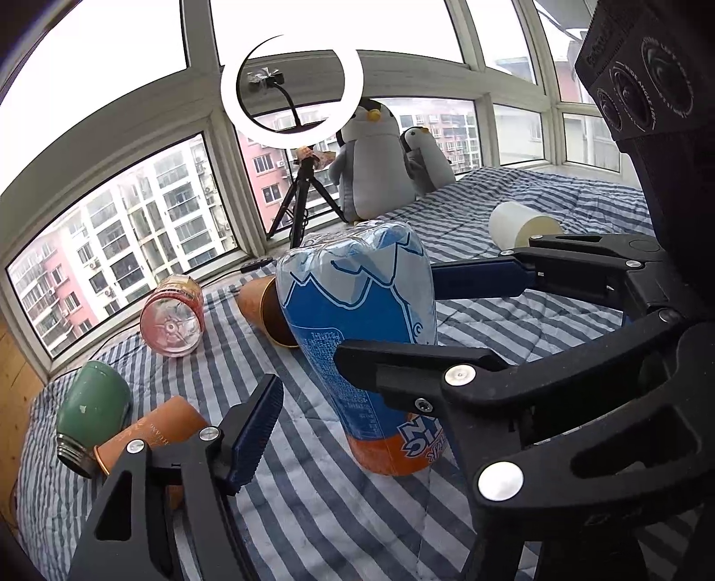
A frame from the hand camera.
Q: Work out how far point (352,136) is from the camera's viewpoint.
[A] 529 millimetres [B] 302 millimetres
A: A
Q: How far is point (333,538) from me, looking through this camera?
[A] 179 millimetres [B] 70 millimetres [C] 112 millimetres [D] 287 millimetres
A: C
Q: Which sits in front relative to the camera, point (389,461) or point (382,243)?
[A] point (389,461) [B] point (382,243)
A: B
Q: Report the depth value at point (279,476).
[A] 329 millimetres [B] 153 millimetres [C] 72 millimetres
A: B
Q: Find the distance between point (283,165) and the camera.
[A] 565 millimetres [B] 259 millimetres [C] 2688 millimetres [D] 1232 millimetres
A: A
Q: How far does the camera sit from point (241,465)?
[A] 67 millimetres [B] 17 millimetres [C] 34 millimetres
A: A
